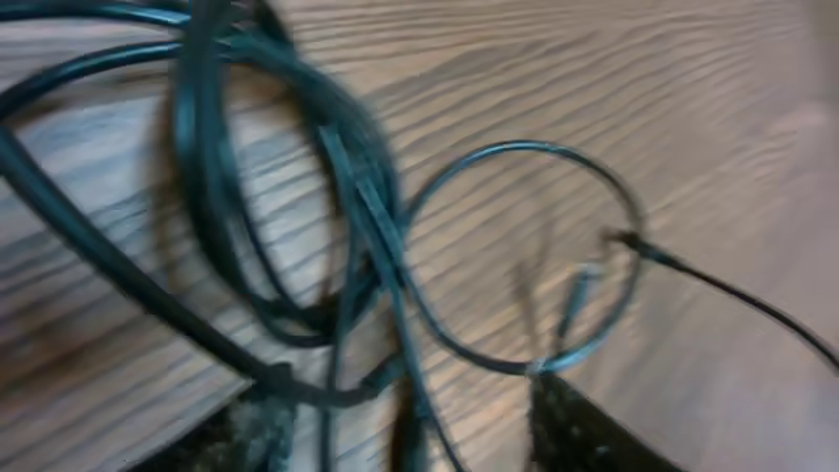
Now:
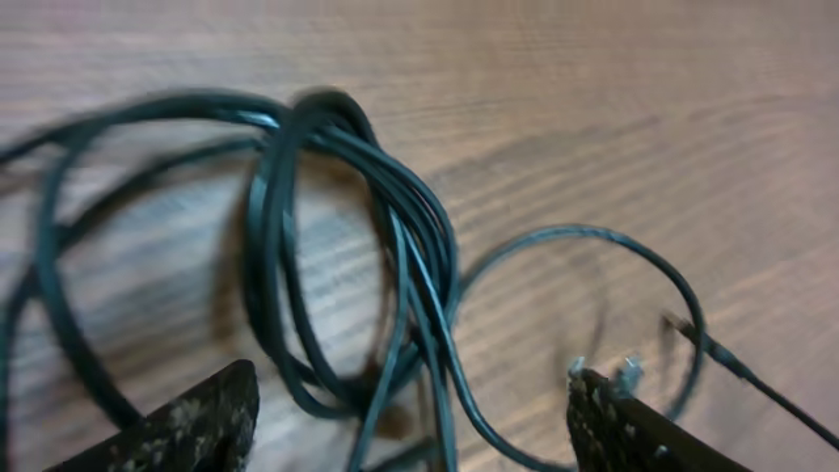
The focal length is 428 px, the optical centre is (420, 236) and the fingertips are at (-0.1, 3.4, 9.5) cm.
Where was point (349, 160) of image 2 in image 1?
[273, 74]
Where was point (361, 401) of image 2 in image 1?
[321, 329]
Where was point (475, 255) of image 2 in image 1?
[423, 178]
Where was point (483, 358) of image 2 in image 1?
[438, 281]
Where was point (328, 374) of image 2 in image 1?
[290, 306]
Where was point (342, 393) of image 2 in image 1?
[307, 323]
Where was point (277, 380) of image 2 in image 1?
[245, 312]
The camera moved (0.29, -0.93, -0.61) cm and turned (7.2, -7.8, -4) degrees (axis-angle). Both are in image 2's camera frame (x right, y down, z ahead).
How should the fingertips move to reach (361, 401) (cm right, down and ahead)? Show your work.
Same point in image 1: (321, 329)
Lens distortion: small
Corrected for the turn = (321, 329) rotated by (-7.2, 7.8, 4) degrees = (370, 379)
Shift in y = 379 - 401 = -22 px
Pixels from centre = 379 - 236 = 143 px
Depth = (focal length × move down - pixels from centre × move ahead) / shift = (428 × (-0.93) - 143 × (-0.61)) / (-22) = (-398.04 - (-87.23)) / (-22) = -310.81 / (-22) = 14.1 cm
Right of the camera = (x - centre x) × depth / focal length = (361 - 420) × 14.1 / 428 = -1.9 cm
Down from the camera = (y - centre y) × depth / focal length = (401 - 236) × 14.1 / 428 = 5.4 cm
Offset = (right, down, depth) - fingertips = (-1.9, 5.4, 14.1) - (-0.1, 3.4, 9.5) = (-1.8, 2.0, 4.6) cm
Between the fingers? no
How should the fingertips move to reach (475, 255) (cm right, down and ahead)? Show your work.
Same point in image 1: (423, 178)
Lens distortion: small
Corrected for the turn = (423, 178) rotated by (-7.2, 7.8, 4) degrees = (484, 234)
Shift in y = 234 - 255 = -21 px
Pixels from centre = 234 - 236 = -2 px
Depth = (focal length × move down - pixels from centre × move ahead) / shift = (428 × (-0.93) - (-2) × (-0.61)) / (-21) = (-398.04 - 1.22) / (-21) = -399.26 / (-21) = 19.0 cm
Right of the camera = (x - centre x) × depth / focal length = (475 - 420) × 19.0 / 428 = 2.4 cm
Down from the camera = (y - centre y) × depth / focal length = (255 - 236) × 19.0 / 428 = 0.8 cm
Offset = (right, down, depth) - fingertips = (2.4, 0.8, 19.0) - (-0.1, 3.4, 9.5) = (2.5, -2.6, 9.5) cm
Between the fingers? no
